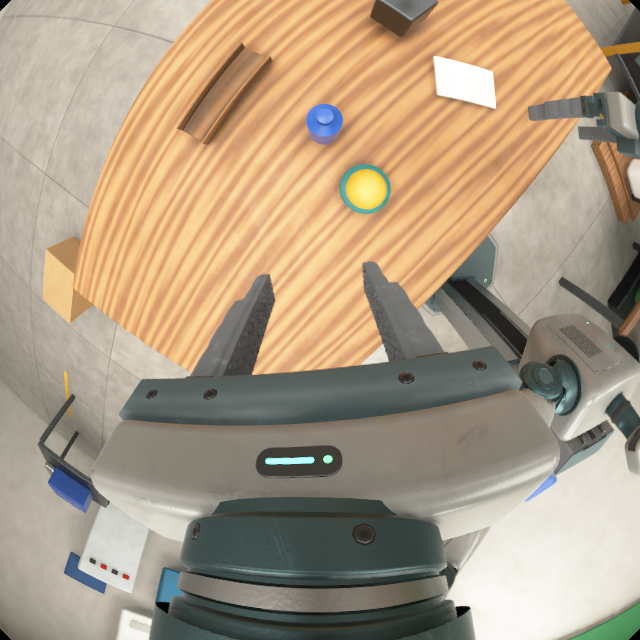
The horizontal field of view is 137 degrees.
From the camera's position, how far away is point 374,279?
6.51 inches

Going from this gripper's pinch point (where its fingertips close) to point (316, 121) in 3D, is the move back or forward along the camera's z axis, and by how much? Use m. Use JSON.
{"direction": "forward", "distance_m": 0.197}

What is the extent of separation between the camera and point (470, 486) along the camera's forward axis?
41 mm

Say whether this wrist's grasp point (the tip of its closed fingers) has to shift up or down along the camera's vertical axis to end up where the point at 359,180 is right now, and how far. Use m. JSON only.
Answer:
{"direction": "up", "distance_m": 0.280}

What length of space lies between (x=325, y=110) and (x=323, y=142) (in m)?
0.134

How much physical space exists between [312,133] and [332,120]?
0.195 ft

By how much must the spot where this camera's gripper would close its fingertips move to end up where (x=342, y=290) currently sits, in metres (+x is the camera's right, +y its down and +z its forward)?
(0.063, -0.051, 0.520)

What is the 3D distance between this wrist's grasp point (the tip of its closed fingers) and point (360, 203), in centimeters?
43.9

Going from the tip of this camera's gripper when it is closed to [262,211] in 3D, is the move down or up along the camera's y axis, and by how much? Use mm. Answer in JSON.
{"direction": "up", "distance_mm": 239}

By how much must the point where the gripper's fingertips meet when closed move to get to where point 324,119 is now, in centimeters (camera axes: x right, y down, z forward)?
(1.0, -32.4, 17.5)

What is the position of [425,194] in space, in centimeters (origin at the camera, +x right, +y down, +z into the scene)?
(26.6, -31.7, 59.0)

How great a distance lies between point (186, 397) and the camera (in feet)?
0.245

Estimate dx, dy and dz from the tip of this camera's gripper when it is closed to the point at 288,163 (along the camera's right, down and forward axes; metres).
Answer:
(-0.073, -0.341, 0.352)

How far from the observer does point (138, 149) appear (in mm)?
505

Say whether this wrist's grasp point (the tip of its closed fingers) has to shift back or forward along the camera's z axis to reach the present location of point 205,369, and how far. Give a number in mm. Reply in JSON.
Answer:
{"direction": "back", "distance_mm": 102}

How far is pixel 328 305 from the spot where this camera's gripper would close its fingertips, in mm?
544

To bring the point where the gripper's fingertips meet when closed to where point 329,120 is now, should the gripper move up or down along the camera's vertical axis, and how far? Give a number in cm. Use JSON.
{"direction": "up", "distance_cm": 32.3}

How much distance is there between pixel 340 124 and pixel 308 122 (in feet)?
0.199

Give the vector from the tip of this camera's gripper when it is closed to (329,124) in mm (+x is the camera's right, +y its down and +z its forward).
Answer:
(19, -329, 195)

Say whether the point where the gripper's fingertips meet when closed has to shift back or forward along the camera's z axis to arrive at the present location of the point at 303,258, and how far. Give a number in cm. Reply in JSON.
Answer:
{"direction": "forward", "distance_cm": 47.5}
